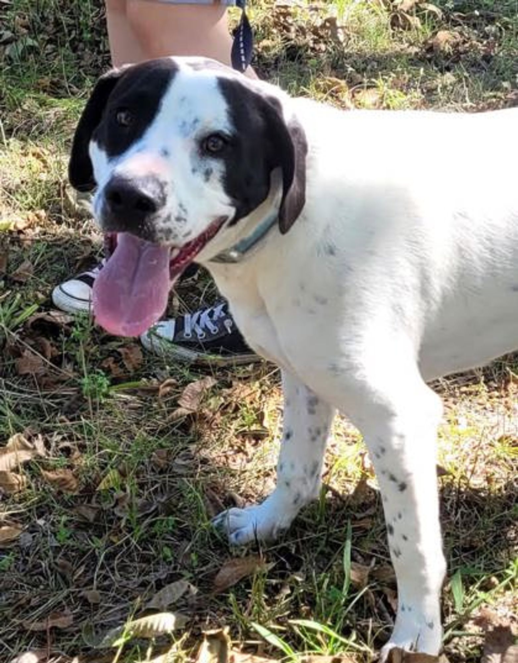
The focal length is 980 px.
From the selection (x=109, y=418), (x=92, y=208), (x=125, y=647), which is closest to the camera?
(x=92, y=208)

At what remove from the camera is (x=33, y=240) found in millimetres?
4117

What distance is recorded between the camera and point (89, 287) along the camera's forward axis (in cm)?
372

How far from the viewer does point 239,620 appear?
101 inches

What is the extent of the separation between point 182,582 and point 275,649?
0.33 m

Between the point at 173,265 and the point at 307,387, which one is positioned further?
the point at 307,387

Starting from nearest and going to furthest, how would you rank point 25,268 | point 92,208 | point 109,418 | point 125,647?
point 92,208
point 125,647
point 109,418
point 25,268

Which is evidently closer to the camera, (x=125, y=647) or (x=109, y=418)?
(x=125, y=647)

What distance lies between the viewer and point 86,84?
5195 millimetres

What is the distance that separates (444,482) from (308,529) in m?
0.45

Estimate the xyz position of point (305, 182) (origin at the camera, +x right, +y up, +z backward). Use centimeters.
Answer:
(10, 33, -220)

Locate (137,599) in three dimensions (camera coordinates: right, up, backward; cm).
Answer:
(-33, -72, -263)

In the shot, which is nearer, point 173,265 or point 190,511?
point 173,265

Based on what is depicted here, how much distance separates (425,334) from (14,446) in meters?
1.42

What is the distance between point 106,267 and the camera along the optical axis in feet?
7.28

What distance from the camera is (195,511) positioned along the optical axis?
2.92m

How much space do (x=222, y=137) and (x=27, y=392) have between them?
1604 millimetres

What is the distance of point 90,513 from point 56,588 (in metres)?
0.26

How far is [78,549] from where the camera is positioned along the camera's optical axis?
2822 millimetres

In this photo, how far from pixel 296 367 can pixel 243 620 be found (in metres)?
0.72

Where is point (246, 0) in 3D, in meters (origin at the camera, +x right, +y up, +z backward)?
(-0.07, 1.79, -5.30)

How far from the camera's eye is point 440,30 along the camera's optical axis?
564cm

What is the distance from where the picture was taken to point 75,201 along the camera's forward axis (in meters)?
4.24
